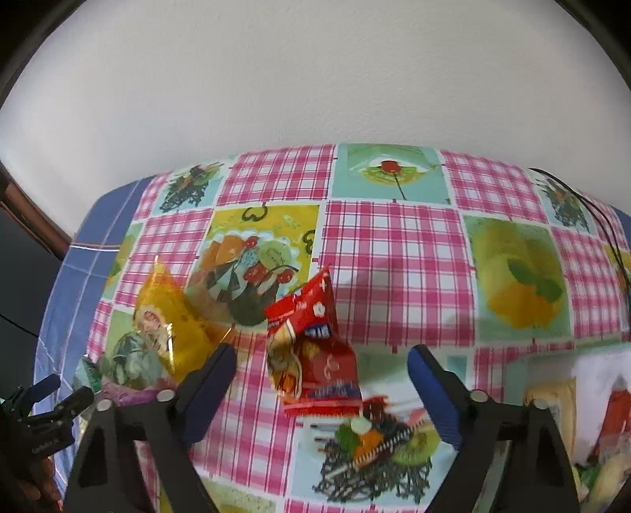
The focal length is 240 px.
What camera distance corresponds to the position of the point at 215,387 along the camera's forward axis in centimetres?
8.7

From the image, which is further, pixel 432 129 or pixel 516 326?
pixel 432 129

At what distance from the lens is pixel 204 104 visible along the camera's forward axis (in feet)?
0.738

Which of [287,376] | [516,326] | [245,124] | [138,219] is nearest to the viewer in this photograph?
[287,376]

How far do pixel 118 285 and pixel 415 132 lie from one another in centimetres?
40.3

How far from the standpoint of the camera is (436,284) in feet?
0.557

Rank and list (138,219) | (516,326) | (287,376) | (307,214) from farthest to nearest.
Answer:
(138,219) > (307,214) > (516,326) > (287,376)

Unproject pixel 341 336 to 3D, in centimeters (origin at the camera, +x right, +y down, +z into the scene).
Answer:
(1.6, 4.1, 16.7)

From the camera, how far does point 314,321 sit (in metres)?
0.121

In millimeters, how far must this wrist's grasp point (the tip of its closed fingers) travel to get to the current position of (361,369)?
47

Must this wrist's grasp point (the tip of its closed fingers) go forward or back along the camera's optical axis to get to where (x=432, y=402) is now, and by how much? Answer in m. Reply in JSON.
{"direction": "back", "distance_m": 0.048}

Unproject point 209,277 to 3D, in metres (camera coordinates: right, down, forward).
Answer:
(-0.100, -0.001, 0.205)

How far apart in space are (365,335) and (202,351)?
11.3 centimetres

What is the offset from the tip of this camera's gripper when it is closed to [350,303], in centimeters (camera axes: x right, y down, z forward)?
(2.1, -1.8, 4.7)

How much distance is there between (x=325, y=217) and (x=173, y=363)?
0.170 metres

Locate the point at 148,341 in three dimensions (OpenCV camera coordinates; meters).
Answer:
(-0.124, 0.046, 0.139)

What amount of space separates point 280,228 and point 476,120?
0.833ft

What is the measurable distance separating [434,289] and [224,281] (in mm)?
172

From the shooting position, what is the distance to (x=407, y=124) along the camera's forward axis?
22.0 centimetres

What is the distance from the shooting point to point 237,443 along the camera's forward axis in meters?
0.143

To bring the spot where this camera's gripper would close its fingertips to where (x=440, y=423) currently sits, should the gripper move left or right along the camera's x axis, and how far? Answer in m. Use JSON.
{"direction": "right", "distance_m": 0.045}

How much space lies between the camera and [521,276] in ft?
0.515

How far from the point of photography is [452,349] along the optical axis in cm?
14.9

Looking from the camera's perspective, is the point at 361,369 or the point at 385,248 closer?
the point at 361,369

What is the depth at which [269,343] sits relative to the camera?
0.410 ft

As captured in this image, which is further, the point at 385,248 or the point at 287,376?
the point at 385,248

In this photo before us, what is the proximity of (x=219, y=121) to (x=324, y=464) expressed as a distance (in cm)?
37.3
